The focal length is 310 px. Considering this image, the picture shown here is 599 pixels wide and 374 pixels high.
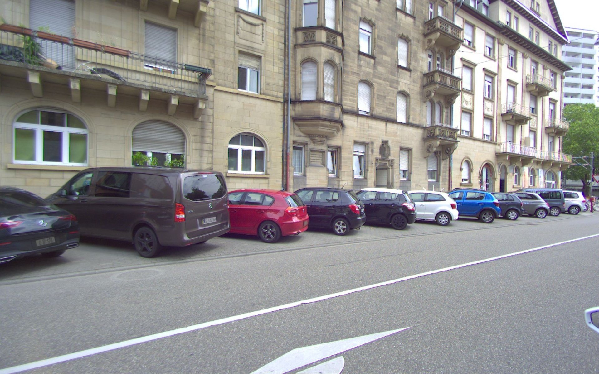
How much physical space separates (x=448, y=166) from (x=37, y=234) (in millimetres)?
24544

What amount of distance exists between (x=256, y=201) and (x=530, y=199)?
60.7ft

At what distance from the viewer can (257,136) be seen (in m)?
15.2

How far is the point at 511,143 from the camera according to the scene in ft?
99.1

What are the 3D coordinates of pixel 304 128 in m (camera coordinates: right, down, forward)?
(0.13, -3.06, 16.13)

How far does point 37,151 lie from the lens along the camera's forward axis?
33.6 feet

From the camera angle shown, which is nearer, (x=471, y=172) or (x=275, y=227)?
(x=275, y=227)

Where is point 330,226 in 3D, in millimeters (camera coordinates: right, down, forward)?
(1032, 1298, 11064)

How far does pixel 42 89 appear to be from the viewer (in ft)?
33.0

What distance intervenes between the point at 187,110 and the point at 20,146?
553 cm

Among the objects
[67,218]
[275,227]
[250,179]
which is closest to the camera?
[67,218]

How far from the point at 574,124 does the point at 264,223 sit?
3394 inches

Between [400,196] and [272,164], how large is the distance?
21.1 feet

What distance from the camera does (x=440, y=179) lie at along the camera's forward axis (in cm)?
2350

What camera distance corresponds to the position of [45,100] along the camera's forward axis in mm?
10168

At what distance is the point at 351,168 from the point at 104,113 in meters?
12.5

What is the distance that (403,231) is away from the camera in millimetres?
10868

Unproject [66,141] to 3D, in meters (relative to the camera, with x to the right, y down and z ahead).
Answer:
(-8.18, -1.61, 10.70)

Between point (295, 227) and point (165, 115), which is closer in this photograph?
point (295, 227)

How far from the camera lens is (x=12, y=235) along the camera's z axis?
5042 mm

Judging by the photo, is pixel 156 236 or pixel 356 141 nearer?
pixel 156 236

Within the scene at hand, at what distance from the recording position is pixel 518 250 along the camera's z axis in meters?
7.71

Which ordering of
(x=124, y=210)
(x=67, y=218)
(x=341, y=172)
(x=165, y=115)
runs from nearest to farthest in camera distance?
(x=67, y=218)
(x=124, y=210)
(x=165, y=115)
(x=341, y=172)
